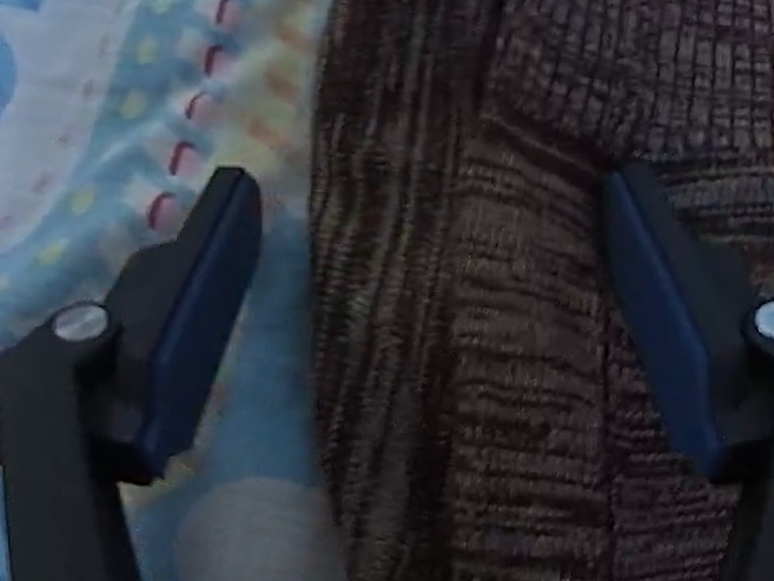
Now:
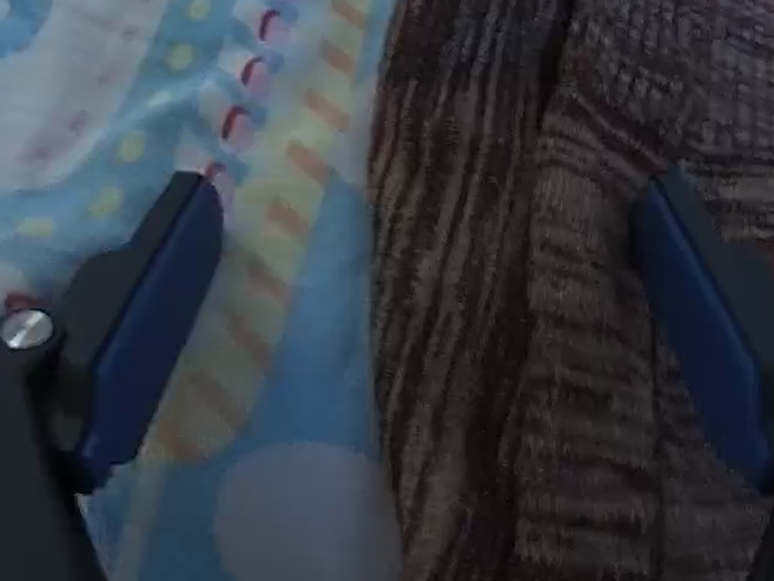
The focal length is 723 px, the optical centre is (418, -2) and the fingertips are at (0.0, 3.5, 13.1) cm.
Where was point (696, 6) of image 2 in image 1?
out of view
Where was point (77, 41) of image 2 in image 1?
[40, 106]
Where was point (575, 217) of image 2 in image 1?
[499, 244]
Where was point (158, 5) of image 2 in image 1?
[111, 56]
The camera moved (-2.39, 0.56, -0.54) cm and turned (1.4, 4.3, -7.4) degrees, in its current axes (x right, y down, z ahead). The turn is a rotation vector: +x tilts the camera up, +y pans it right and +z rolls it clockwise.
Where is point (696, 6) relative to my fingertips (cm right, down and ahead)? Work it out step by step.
Match in image 1: out of view, so can't triangulate
Depth by eye ~ 14.5 cm
Right of the camera ~ 5.9 cm
Down from the camera ~ 0.2 cm
From the fingertips = (right, down, depth) - fingertips = (5.9, 0.2, 14.5) - (0.0, 3.5, 13.1) = (5.9, -3.3, 1.4) cm
Between the fingers? no
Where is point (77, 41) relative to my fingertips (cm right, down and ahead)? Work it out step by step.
Match in image 1: (40, 106)
Lens distortion: too large to triangulate
Depth by eye ~ 13.7 cm
Right of the camera ~ -7.0 cm
Down from the camera ~ 0.9 cm
From the fingertips = (right, down, depth) - fingertips = (-7.0, 0.9, 13.7) - (0.0, 3.5, 13.1) = (-7.0, -2.6, 0.6) cm
Between the fingers? no
